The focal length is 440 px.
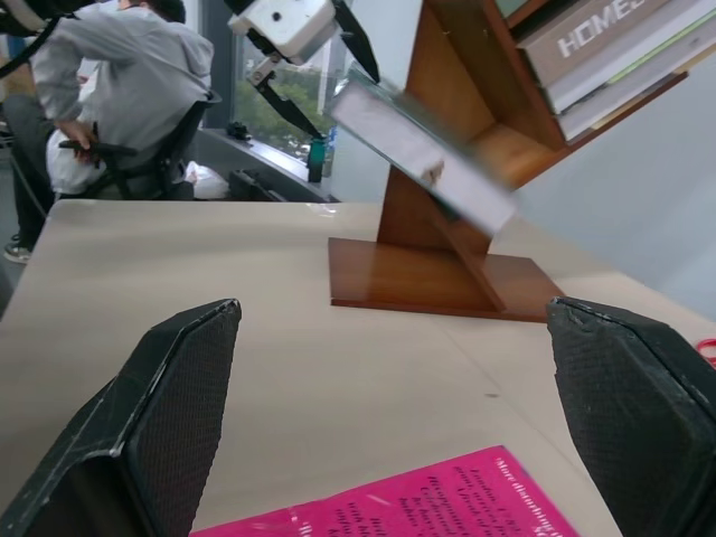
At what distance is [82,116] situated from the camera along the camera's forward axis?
1.181 meters

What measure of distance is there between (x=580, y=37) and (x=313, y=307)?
318 mm

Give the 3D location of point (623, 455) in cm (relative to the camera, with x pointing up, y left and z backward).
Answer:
(-3.0, -4.4, -7.0)

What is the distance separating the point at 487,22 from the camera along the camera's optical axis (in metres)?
0.354

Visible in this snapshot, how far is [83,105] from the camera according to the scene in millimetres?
1173

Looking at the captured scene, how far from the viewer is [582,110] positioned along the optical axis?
15.15 inches

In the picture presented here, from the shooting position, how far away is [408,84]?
49.7 cm

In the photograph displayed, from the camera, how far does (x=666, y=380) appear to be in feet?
0.208

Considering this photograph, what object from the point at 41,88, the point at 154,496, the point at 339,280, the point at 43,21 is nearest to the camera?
the point at 154,496

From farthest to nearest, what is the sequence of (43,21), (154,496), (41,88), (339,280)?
1. (41,88)
2. (339,280)
3. (43,21)
4. (154,496)

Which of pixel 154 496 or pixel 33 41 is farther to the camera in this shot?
pixel 33 41

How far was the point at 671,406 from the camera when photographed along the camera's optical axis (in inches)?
2.37

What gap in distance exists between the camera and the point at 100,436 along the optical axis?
5.7cm

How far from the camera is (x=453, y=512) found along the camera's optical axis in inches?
8.61

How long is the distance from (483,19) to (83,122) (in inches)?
46.95

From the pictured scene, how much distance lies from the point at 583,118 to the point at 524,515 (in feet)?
1.097

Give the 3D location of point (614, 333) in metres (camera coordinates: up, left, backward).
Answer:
(-0.011, -0.045, -0.074)

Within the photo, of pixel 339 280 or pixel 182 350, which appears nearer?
pixel 182 350

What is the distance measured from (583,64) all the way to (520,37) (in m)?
0.055

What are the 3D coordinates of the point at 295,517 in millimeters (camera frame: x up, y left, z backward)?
(-117, 26, -205)

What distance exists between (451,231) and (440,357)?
144 mm

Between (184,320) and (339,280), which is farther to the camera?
(339,280)

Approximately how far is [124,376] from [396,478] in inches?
7.86
